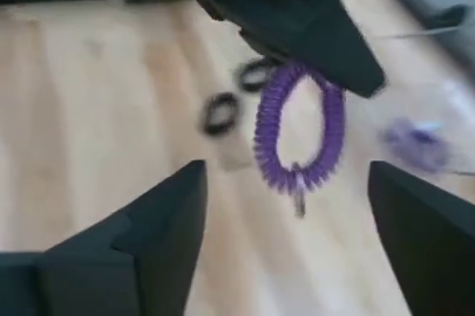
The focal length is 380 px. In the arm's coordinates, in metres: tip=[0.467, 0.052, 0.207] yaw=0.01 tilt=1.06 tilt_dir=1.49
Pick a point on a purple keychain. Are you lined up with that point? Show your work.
Purple keychain: at (299, 135)
Spot straight below the gripper: below the image
Offset right in the image ≈ 0.073 m
Offset up in the image ≈ 0.177 m
Image right, in the arm's axes = (cos(yaw), sin(yaw)) = (cos(0.01), sin(0.01)) = (1.000, 0.010)
Image up, in the arm's axes = (-sin(yaw), cos(yaw)) = (-0.010, 1.000)
Move = offset right * image right + offset up * image up = 0.073 * (1.000, 0.010) + 0.177 * (-0.010, 1.000) = (0.071, 0.178) m
Goal = tip + move = (0.467, 0.052) + (0.071, 0.178) = (0.538, 0.230) m
Length of the move = sqrt(0.071^2 + 0.178^2) = 0.192 m
Lined up (within 0.02 m)? 0.192 >= 0.02, so no
